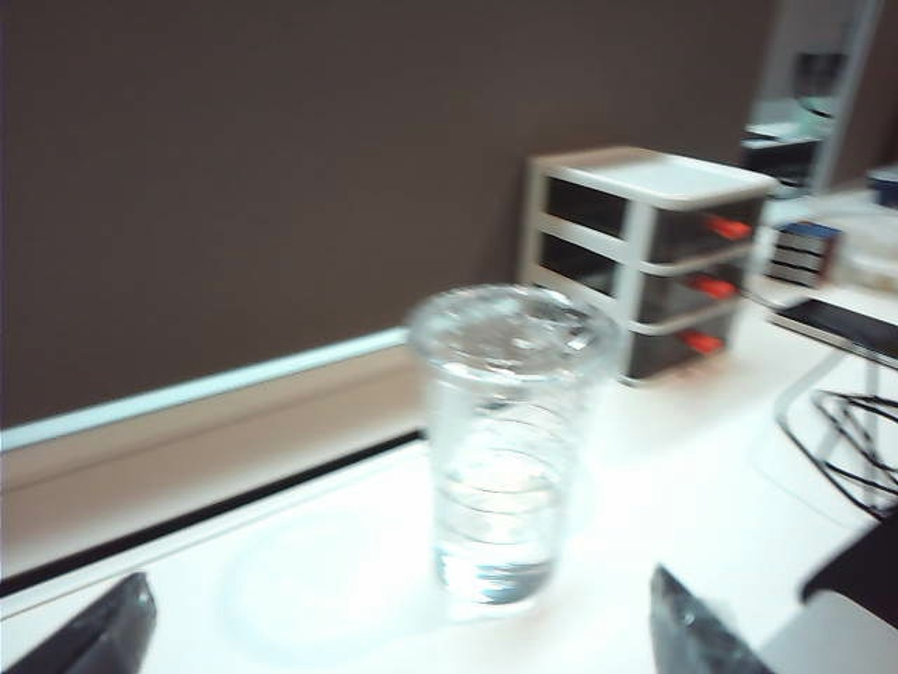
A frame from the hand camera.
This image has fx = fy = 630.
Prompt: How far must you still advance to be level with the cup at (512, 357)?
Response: 161 mm.

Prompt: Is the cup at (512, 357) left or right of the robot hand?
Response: Right.

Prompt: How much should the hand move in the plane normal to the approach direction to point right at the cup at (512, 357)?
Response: 29 mm right, 54 mm down.

